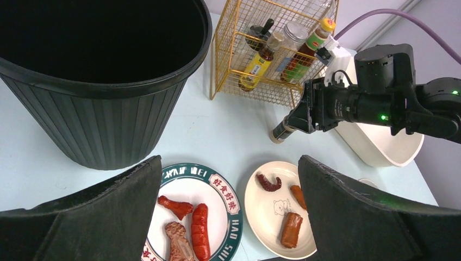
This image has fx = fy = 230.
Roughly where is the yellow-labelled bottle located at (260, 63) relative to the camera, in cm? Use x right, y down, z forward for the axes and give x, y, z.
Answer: (6.1, -14.5, 50.8)
